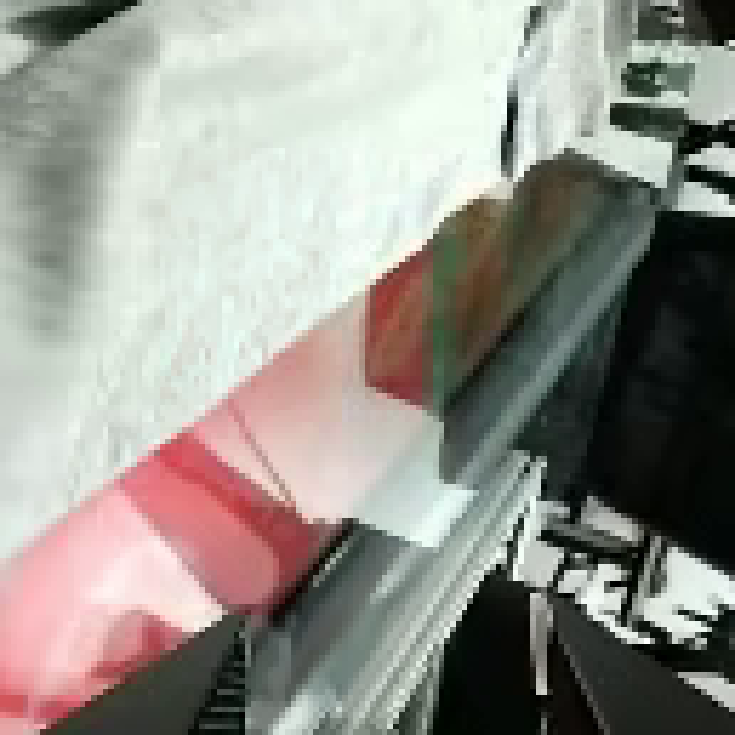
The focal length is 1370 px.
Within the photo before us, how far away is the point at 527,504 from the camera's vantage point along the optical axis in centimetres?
101.1

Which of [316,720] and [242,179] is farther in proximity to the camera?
[316,720]

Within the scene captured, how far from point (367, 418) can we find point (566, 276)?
437mm

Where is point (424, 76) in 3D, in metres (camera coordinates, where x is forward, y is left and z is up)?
(0.506, -0.021, 0.106)

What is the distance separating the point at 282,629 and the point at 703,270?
1.330 m

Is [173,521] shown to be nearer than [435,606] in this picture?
Yes

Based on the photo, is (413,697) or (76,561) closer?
(76,561)

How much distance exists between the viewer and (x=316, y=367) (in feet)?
1.781

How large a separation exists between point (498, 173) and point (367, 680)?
29.2 cm

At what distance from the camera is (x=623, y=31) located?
858 mm

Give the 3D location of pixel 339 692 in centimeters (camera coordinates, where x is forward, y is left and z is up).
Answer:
(71.9, 1.5, -17.3)

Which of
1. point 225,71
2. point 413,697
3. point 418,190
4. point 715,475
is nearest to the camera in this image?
point 225,71

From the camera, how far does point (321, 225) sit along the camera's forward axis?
46.1 cm

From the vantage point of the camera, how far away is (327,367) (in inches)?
21.96

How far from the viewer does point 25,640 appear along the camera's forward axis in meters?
0.377

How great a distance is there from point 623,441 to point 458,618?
3.486 ft

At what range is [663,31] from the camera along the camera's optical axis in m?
1.004

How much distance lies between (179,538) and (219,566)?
5.2cm

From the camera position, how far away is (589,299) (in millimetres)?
1064

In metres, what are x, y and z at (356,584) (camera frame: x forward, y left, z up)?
(0.692, 0.006, -0.110)

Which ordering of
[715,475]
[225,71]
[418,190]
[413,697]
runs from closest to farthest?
[225,71] → [418,190] → [413,697] → [715,475]

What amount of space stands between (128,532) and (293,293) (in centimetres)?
9.7

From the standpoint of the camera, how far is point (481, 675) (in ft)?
2.829
